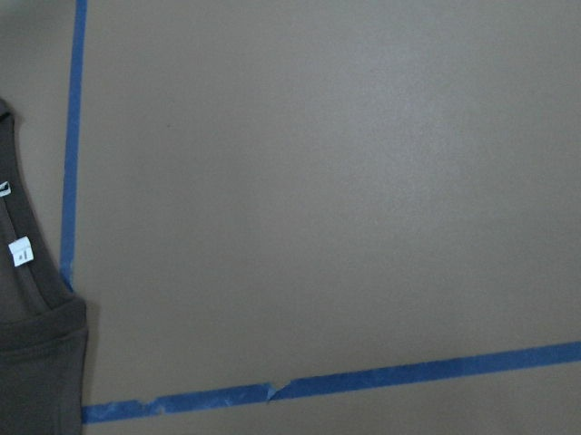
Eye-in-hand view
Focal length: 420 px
**how far the point at (x=335, y=362) from the point at (x=257, y=188)
Give it in centimeters.**
12.1 centimetres

**Compute the depth of the point at (x=335, y=362) in camera coordinates. Give it in centimeters.**
24.0 centimetres

**How far does the point at (x=301, y=213) sit from the point at (x=353, y=72), in centimeters?**
11.3 centimetres

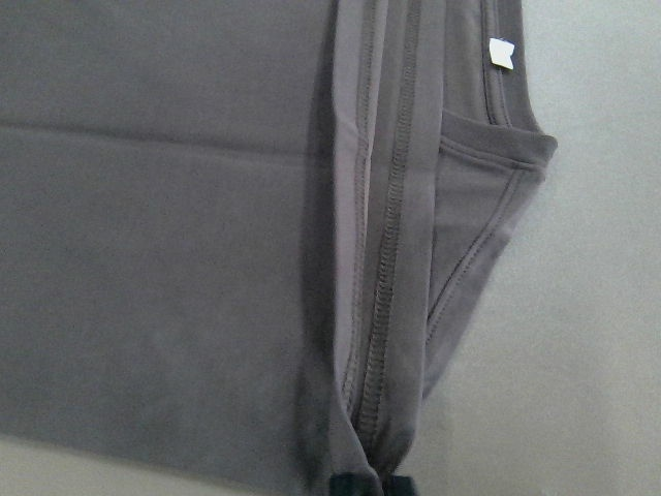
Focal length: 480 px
**how far the point at (x=357, y=338) from the point at (x=362, y=341)
Give it in centimeters.**
0.2 centimetres

**Compute the depth of the point at (x=516, y=94) in camera coordinates. Give it in centimeters.**
24.7 centimetres

**How far does the point at (x=522, y=440) sit from the point at (x=19, y=254), in centimeters?**
20.9 centimetres

